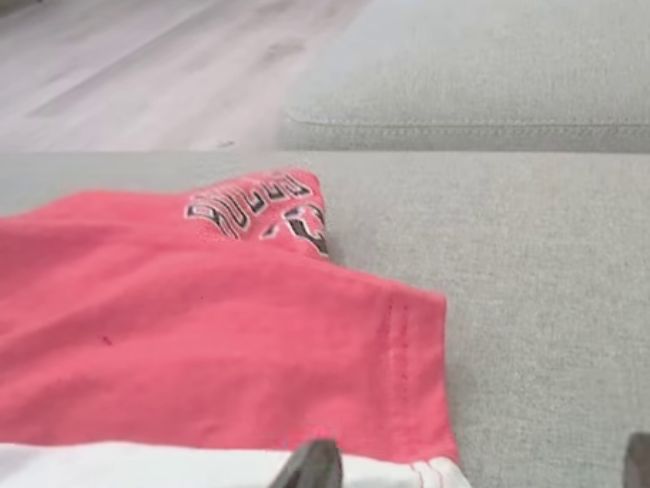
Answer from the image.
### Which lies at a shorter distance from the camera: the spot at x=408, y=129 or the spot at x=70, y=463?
The spot at x=70, y=463

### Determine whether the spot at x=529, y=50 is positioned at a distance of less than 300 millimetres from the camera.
No

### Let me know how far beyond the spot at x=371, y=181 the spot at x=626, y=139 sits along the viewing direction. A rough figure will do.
148 millimetres

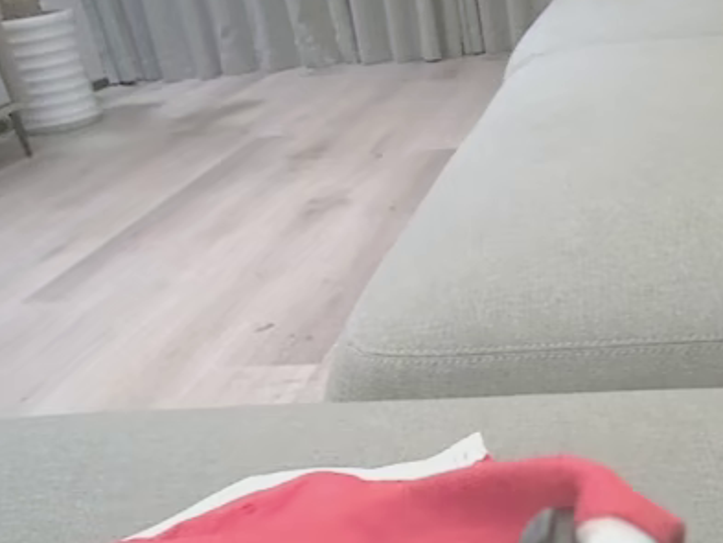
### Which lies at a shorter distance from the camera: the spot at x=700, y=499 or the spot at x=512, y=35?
The spot at x=700, y=499

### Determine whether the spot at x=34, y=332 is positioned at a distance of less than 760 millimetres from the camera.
No

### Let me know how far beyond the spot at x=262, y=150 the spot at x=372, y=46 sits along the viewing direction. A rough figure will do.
1088 millimetres

